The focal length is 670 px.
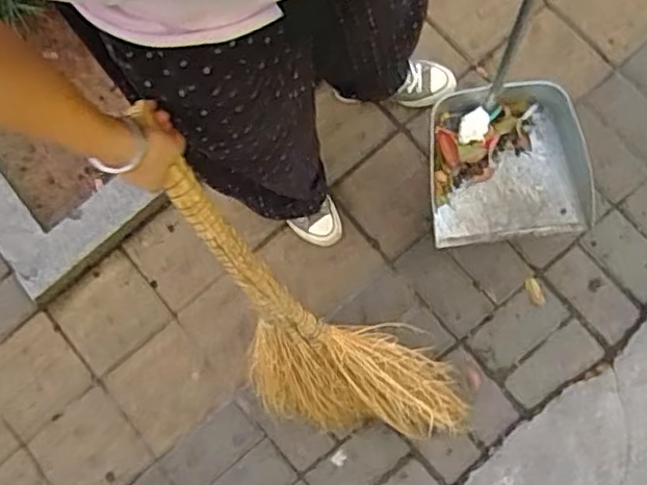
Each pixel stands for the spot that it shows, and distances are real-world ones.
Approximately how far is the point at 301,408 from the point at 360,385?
0.13 m

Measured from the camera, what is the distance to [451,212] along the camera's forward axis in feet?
3.97

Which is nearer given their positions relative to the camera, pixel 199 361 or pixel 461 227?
pixel 461 227

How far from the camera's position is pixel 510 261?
4.375ft

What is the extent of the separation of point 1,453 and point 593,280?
1233 mm

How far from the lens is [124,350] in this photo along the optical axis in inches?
54.17

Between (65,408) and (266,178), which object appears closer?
(266,178)

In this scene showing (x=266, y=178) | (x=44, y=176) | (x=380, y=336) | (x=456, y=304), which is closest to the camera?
(x=266, y=178)

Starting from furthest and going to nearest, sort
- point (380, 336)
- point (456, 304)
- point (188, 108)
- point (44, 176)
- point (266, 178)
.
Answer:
point (44, 176) → point (456, 304) → point (380, 336) → point (266, 178) → point (188, 108)

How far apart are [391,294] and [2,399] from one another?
82.6 centimetres

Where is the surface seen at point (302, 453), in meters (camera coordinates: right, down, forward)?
(-0.041, 0.405, 1.292)

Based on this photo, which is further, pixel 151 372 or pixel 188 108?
pixel 151 372

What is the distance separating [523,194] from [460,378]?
360 millimetres

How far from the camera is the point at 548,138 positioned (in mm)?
1237

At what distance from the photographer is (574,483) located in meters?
1.20

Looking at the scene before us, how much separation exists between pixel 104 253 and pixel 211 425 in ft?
1.38

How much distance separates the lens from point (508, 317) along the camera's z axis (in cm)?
131.6

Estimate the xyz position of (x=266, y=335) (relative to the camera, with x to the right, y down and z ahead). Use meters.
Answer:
(-0.087, 0.143, 1.034)

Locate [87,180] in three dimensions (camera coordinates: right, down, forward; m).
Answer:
(-0.510, -0.134, 1.454)

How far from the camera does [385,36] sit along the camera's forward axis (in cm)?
98.4

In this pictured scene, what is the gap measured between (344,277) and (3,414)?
753 mm

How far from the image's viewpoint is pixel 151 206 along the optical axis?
1.41m

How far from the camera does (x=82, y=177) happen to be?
1.46 m
